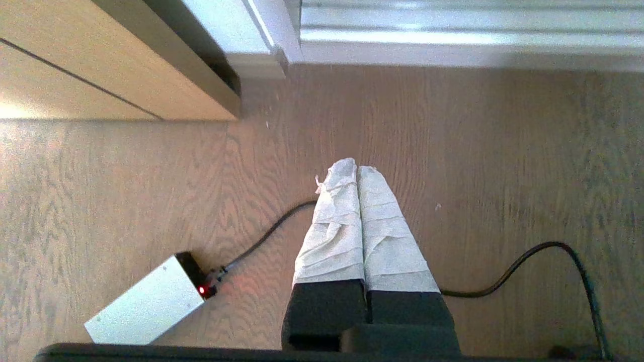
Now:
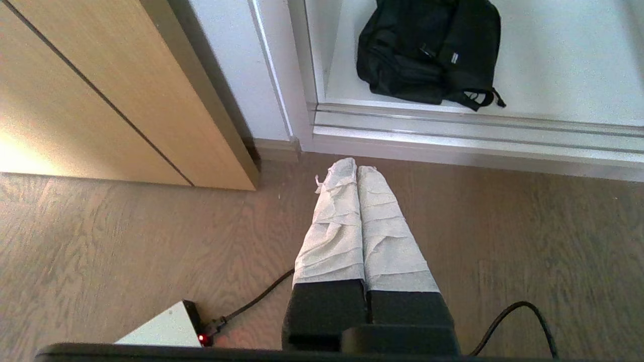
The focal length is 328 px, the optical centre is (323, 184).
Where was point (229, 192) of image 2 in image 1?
[207, 123]
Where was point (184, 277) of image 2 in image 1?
[173, 225]
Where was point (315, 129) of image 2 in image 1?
[302, 34]
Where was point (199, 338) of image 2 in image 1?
[200, 291]
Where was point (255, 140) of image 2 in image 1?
[228, 55]
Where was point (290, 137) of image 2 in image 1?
[270, 48]
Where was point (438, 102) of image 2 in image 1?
out of view
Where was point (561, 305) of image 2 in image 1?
[594, 231]
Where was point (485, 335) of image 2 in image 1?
[506, 267]
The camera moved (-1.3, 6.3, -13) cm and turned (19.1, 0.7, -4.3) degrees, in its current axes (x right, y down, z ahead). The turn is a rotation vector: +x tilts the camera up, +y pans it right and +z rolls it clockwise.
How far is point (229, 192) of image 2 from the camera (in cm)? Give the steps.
In image 1: (207, 123)
Lens distortion: small
With the camera's turn undone = (207, 123) rotated by (-19.1, -0.7, 4.3) degrees = (204, 225)
Shift in y = 225 − 192 = 33 px
Pixels from centre = 225 − 184 = 41 px
Depth = (focal length × move down − pixels from centre × move ahead) / shift = (328 × 6.3 − 41 × (-13)) / 33 = (2066.4 − (-533)) / 33 = 2599.4 / 33 = 78.8 cm
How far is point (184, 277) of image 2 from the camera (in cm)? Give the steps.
In image 1: (173, 225)
Lens distortion: small
With the camera's turn undone = (173, 225) rotated by (-19.1, -0.7, 4.3) degrees = (145, 333)
Shift in y = 333 − 277 = 56 px
Pixels from centre = 333 − 184 = 149 px
Depth = (focal length × move down − pixels from centre × move ahead) / shift = (328 × 6.3 − 149 × (-13)) / 56 = (2066.4 − (-1937)) / 56 = 4003.4 / 56 = 71.5 cm
